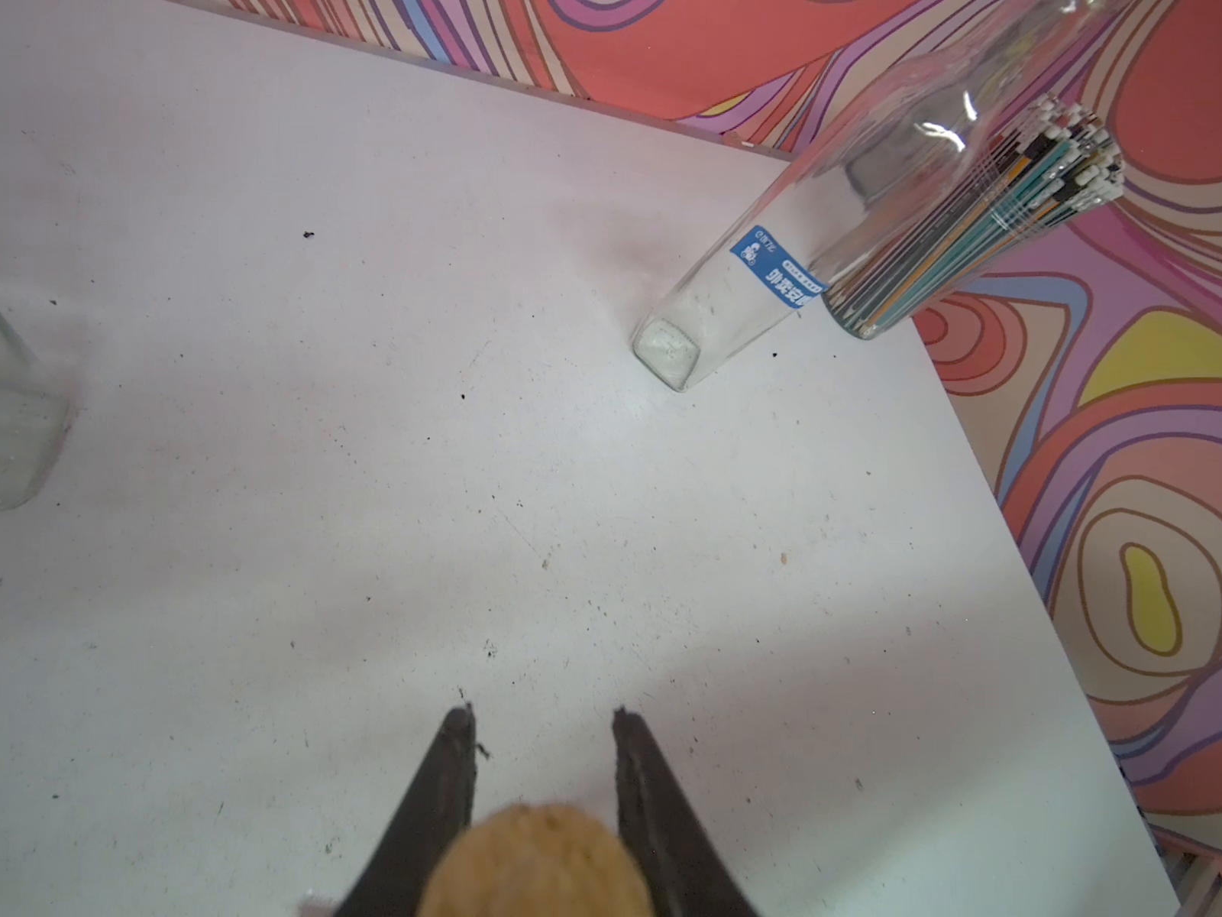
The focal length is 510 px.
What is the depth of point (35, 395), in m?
0.219
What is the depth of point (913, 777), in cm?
34.4
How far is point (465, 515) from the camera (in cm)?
27.9
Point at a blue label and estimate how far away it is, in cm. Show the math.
Location: (761, 253)
Endpoints: (743, 237), (812, 299)
Apparent span = √((812 - 743)² + (299 - 237)²) = 93 px
Actual span ≈ 4.9 cm
Distance from the camera = focal length · actual span / apparent span = 510 · 4.9 / 93 = 26.9 cm
